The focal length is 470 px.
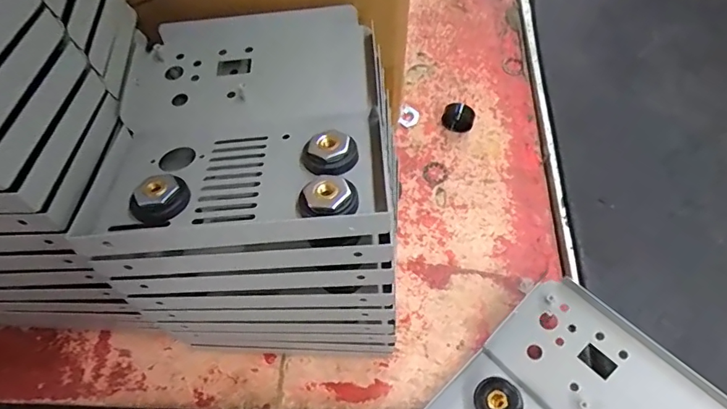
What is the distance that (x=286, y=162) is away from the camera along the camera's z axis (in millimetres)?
276

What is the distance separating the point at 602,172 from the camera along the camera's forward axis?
42.9cm

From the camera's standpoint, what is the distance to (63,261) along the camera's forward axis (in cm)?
27.3

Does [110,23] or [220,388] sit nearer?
[110,23]

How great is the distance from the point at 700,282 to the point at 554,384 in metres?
0.148

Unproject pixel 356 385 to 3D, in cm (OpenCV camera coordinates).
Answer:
(-0.5, 14.0, 36.4)

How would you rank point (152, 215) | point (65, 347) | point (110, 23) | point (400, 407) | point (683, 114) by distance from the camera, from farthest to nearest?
point (683, 114) > point (65, 347) > point (400, 407) > point (110, 23) > point (152, 215)

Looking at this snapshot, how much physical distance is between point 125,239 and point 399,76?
10.32 inches

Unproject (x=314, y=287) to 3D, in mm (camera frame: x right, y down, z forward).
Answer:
(-27, 46, 262)

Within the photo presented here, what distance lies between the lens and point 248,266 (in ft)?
0.804

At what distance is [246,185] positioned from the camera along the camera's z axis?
26.1 centimetres

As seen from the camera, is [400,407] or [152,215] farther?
[400,407]

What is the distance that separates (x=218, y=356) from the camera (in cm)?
38.3

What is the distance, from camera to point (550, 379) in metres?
0.340

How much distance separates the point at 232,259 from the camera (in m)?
0.240

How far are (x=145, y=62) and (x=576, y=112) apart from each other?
379mm

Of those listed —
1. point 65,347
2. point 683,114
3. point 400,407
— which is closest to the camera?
point 400,407

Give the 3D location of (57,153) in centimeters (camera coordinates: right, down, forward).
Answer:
(-16.5, -2.7, 25.4)

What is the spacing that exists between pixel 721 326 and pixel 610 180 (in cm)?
14.1

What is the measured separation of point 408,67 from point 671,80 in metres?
0.262

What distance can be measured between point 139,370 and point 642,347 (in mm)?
379

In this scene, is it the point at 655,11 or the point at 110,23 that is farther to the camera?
the point at 655,11

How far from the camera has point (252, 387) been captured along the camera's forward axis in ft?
1.212
